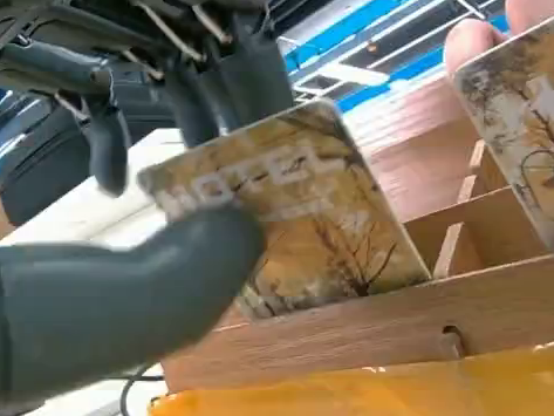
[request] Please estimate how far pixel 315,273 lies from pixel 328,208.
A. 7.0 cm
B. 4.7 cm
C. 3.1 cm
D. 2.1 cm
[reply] D
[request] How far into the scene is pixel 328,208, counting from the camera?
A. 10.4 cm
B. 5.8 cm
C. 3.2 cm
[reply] A
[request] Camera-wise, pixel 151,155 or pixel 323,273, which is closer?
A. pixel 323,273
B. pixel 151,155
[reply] A
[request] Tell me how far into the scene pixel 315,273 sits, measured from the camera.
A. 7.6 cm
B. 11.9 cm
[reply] B
